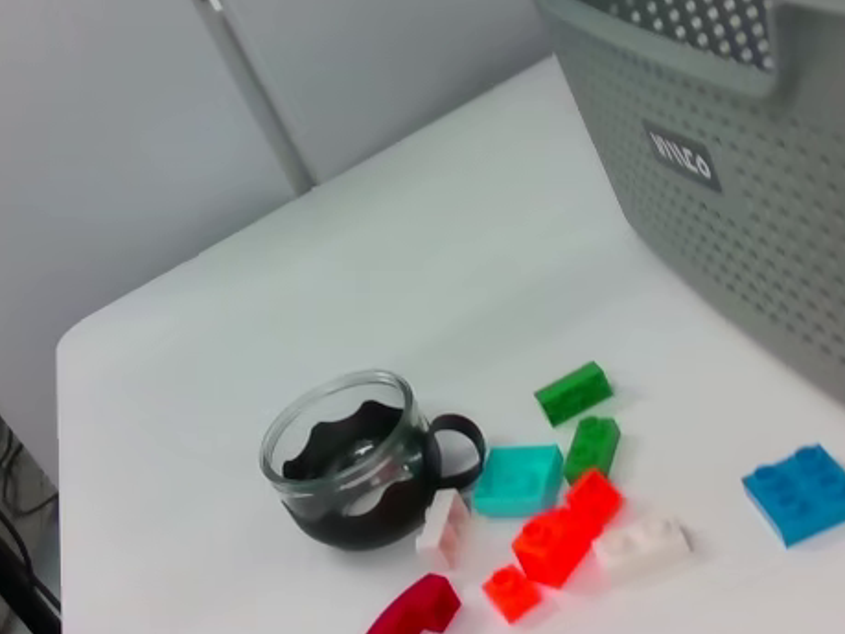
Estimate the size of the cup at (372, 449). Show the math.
Physical size ~ 7.1 cm
Endpoints: (291, 515), (419, 413)
Size in the image = sqrt((419 - 291)**2 + (515 - 413)**2) = 164 px
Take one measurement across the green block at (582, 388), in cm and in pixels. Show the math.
Physical size ~ 3.0 cm
Endpoints: (544, 409), (604, 377)
Size in the image = sqrt((604 - 544)**2 + (409 - 377)**2) = 68 px
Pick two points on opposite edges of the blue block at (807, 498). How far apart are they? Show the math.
Physical size ~ 2.9 cm
Endpoints: (790, 459), (822, 530)
Size in the image = sqrt((822 - 790)**2 + (530 - 459)**2) = 78 px
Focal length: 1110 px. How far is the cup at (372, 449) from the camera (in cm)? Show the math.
Distance from the camera = focal length * physical size / size in the image = 1110 * 7.1 / 164 = 48.1 cm
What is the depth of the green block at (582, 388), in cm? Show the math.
Distance from the camera = focal length * physical size / size in the image = 1110 * 3.0 / 68 = 49.0 cm
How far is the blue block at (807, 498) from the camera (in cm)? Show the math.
Distance from the camera = focal length * physical size / size in the image = 1110 * 2.9 / 78 = 41.3 cm
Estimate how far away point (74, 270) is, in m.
0.864
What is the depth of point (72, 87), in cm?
80.6
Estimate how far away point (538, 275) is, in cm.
60.3
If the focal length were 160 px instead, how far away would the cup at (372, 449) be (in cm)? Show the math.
Distance from the camera = focal length * physical size / size in the image = 160 * 7.1 / 164 = 6.9 cm
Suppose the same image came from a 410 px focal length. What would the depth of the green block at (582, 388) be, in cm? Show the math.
Distance from the camera = focal length * physical size / size in the image = 410 * 3.0 / 68 = 18.1 cm
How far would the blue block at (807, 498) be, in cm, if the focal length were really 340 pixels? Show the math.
Distance from the camera = focal length * physical size / size in the image = 340 * 2.9 / 78 = 12.6 cm
